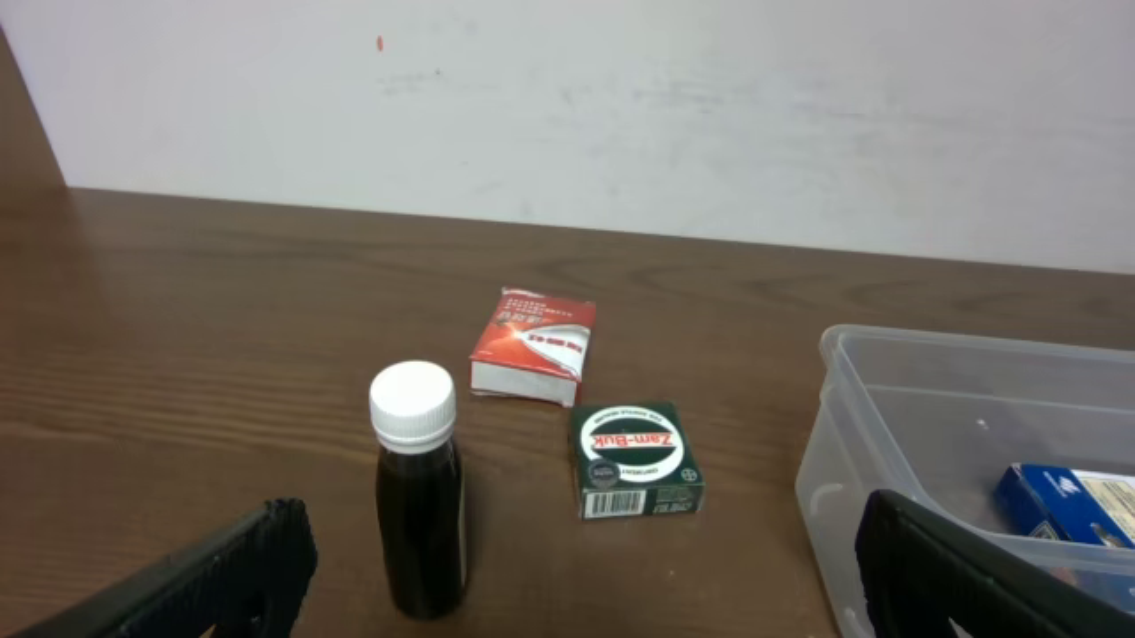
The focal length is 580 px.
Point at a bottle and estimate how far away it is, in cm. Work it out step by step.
Location: (419, 484)
Endpoints: (377, 492), (464, 487)
Apparent size = √((464 − 377)² + (492 − 487)²) = 87 px
True size ≈ 3.2 cm
Depth = focal length × true size ÷ apparent size = 580 × 3.2 ÷ 87 = 21.3 cm
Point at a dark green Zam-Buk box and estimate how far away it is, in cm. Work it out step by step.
Location: (641, 479)
Endpoints: (575, 463), (692, 455)
Apparent size = √((692 − 575)² + (463 − 455)²) = 117 px
True size ≈ 6.2 cm
Depth = focal length × true size ÷ apparent size = 580 × 6.2 ÷ 117 = 30.7 cm
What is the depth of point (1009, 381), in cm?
29.4
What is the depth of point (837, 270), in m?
0.58
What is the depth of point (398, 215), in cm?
61.6
